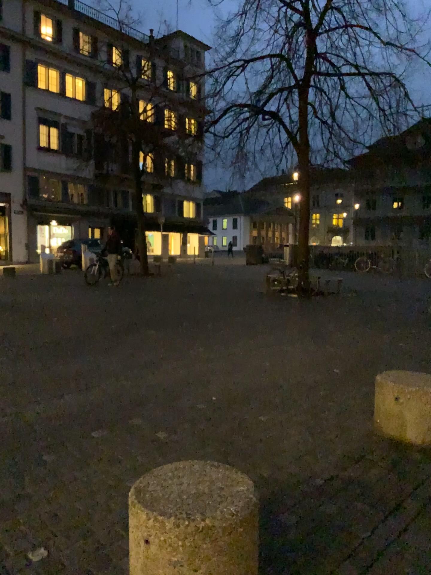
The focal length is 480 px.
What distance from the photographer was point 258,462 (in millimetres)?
3014

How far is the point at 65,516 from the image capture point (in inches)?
91.7

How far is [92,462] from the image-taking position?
9.57 ft

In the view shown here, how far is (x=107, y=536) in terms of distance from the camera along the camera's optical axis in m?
2.18

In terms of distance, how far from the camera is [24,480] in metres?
2.67

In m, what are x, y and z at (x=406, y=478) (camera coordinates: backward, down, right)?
(-2.83, 1.17, 1.14)

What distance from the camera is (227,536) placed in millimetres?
1670

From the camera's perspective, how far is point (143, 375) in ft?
16.2

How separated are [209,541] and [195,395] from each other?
8.84 ft

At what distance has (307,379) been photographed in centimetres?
486

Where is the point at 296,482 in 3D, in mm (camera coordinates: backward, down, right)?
(-2760, 1164, 472)

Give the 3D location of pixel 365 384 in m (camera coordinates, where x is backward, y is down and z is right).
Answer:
(-4.73, 1.02, 1.50)

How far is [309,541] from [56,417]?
2.17 metres

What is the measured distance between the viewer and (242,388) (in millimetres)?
4555

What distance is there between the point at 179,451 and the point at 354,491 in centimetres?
110
